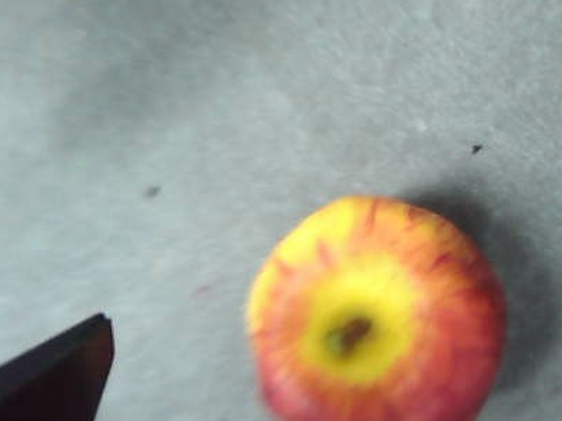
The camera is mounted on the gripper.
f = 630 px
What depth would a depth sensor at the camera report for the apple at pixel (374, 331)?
approx. 15.5 cm
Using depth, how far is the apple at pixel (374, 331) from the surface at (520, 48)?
approx. 11.9 cm
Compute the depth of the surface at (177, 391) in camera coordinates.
approx. 23.1 cm
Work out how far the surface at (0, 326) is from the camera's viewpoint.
approx. 25.5 cm
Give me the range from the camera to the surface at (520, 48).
approx. 21.1 cm
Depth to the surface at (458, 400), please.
approx. 15.0 cm
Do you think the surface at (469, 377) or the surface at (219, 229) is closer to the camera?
the surface at (469, 377)
